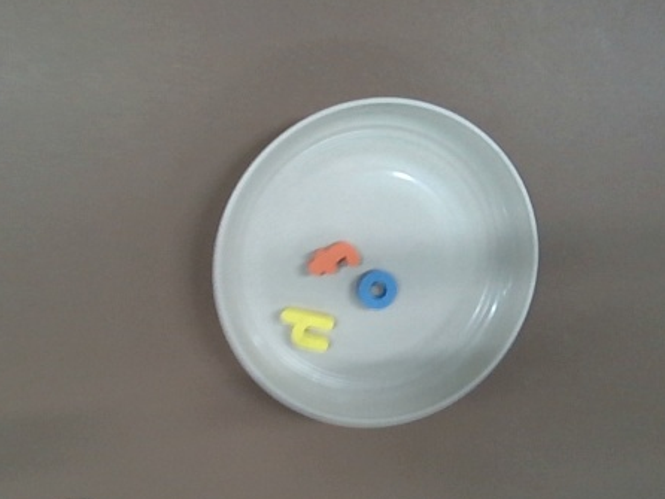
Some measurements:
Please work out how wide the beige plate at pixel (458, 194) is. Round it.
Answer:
8 inches
